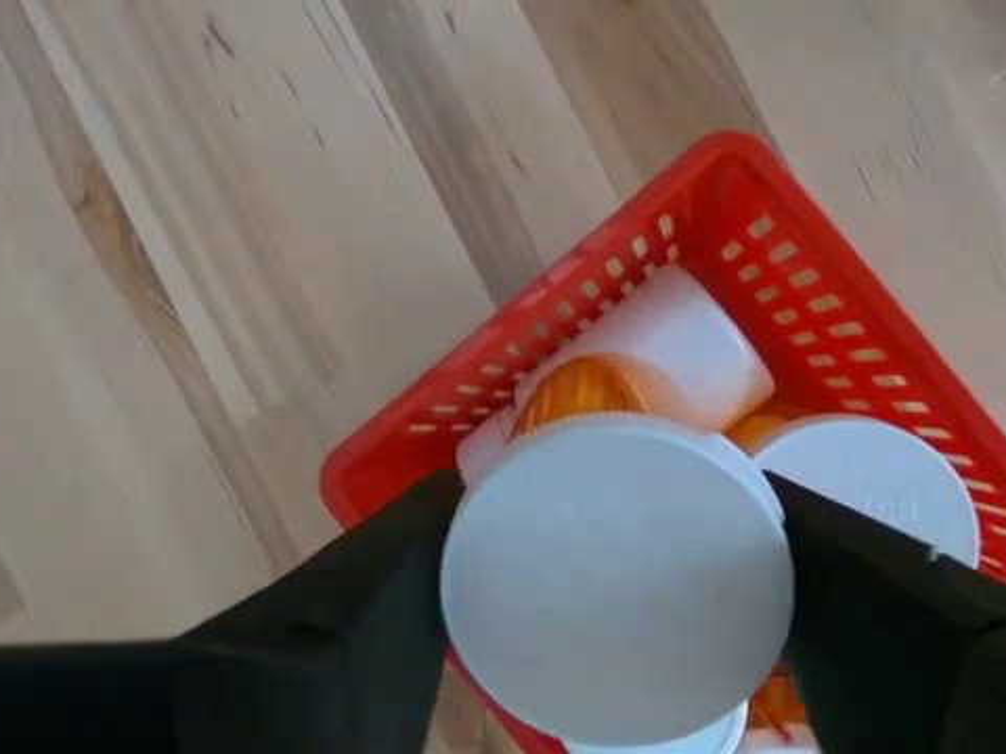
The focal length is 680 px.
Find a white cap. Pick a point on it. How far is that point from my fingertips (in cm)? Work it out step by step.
Where the fingertips would meet: at (612, 495), depth ≈ 10.9 cm
White cap: at (617, 574), depth ≈ 8.0 cm
Ahead = object depth − fingertip depth = 8.0 − 10.9 = -2.9 cm
Right of the fingertips ≈ -0.2 cm
Down from the fingertips ≈ 0.5 cm
Distance = √(ahead² + right² + down²) = √((-2.9)² + (-0.2)² + 0.5²) = 2.9 cm
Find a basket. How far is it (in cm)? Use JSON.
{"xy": [719, 218], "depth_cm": 14.8}
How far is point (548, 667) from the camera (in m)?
0.08
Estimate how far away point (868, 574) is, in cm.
7.2
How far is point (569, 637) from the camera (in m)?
0.08
